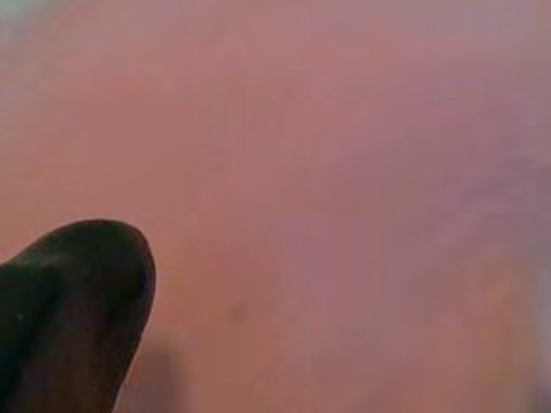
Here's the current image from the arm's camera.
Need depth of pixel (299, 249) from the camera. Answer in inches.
5.3
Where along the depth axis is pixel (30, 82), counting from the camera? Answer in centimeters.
17.7
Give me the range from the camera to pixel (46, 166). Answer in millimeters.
158
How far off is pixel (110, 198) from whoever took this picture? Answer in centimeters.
14.9
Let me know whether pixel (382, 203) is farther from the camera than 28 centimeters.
No.
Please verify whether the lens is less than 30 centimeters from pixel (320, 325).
Yes.
